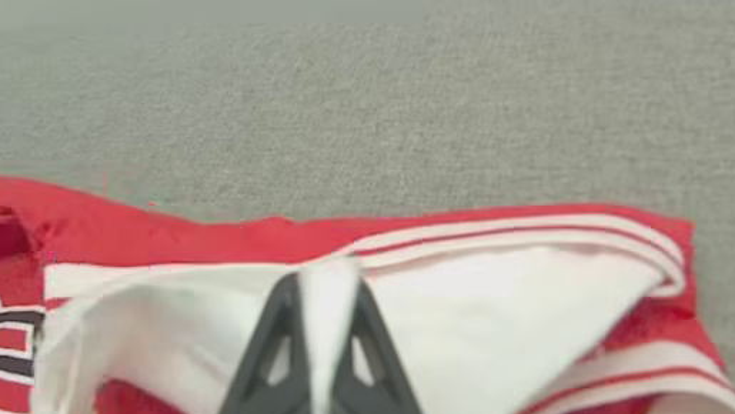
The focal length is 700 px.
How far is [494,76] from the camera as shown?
251mm

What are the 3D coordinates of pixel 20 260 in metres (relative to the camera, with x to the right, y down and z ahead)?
(-0.112, 0.017, 0.217)

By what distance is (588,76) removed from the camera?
23.9cm

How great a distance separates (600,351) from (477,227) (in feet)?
0.123

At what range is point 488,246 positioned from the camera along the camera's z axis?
0.491ft

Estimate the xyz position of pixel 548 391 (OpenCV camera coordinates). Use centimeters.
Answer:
(3.5, 3.5, 13.3)

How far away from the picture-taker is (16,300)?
208 mm

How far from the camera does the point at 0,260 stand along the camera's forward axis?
0.219 m

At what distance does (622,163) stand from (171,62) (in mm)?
215

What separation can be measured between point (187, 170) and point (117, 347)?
12.3 cm

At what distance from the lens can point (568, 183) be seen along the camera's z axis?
0.198 meters

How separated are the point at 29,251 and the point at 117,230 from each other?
48 millimetres

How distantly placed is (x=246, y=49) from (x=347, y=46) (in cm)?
5.3

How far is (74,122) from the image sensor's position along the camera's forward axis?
0.990ft

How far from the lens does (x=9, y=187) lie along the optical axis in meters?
0.212

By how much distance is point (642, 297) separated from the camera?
13.7 cm

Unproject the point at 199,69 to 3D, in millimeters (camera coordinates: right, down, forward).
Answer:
(-76, -62, 315)
